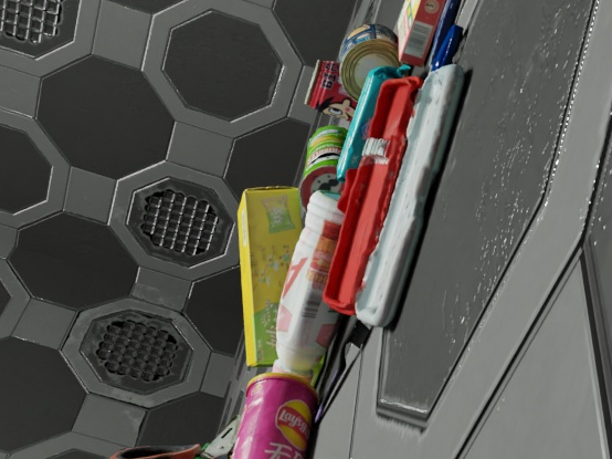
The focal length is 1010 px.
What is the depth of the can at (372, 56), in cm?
113.2
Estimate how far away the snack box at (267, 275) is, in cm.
125.9
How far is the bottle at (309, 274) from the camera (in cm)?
99.7
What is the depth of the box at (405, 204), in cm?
79.4
